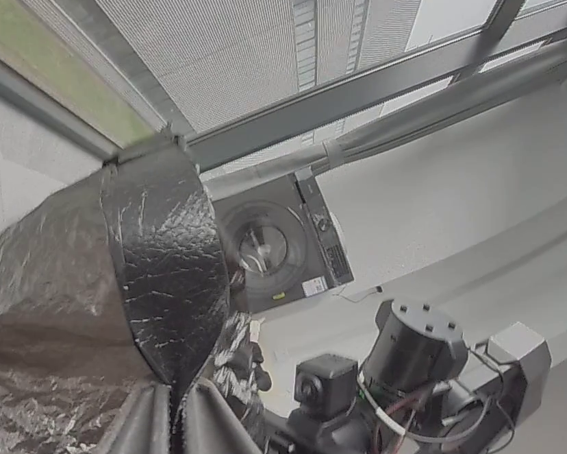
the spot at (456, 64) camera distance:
1691 millimetres
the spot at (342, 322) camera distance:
2418 millimetres
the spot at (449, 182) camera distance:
2201 millimetres
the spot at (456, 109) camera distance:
1966 millimetres
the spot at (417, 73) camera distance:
1679 millimetres
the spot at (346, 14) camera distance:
1178 millimetres
